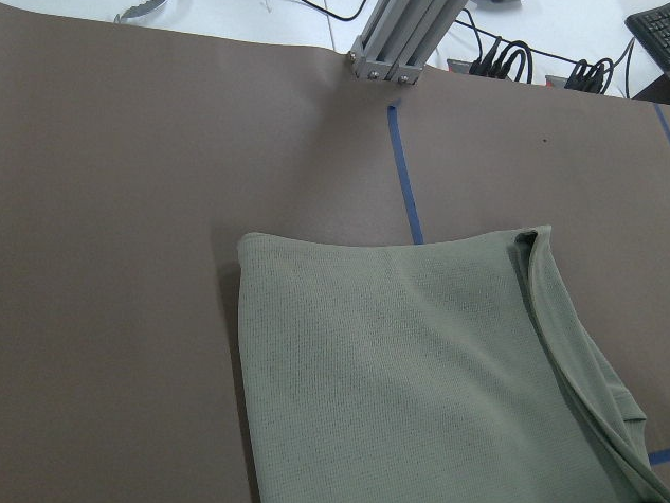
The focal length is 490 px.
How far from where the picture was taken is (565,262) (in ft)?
1.564

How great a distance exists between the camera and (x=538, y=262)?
454 millimetres

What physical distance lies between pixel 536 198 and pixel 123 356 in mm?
403

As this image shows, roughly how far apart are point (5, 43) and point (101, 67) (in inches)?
2.65

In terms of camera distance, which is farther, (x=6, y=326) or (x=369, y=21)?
(x=369, y=21)

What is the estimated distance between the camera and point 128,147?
369 millimetres

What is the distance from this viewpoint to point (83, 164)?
1.154 ft

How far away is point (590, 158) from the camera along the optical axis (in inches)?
21.71

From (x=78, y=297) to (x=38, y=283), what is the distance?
0.025 meters

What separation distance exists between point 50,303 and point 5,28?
0.226m

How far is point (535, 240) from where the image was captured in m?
0.453

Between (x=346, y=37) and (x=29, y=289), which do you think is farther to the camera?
(x=346, y=37)

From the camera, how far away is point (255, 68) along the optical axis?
0.440 meters

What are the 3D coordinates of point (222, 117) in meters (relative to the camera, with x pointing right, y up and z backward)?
(-0.093, 0.111, -0.408)

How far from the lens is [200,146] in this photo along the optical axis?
0.390 metres

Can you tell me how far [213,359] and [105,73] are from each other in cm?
24.2

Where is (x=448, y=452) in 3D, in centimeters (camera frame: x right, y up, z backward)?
(8.1, -14.4, -35.2)

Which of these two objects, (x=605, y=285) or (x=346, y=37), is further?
(x=346, y=37)

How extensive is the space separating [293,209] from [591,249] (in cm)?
30.8

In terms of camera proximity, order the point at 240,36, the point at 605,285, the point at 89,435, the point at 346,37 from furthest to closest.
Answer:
the point at 346,37 > the point at 240,36 > the point at 605,285 > the point at 89,435

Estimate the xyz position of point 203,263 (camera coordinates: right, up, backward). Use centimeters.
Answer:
(-9.4, -0.8, -35.4)

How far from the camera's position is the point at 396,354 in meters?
0.369

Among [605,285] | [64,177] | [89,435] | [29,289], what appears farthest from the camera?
[605,285]
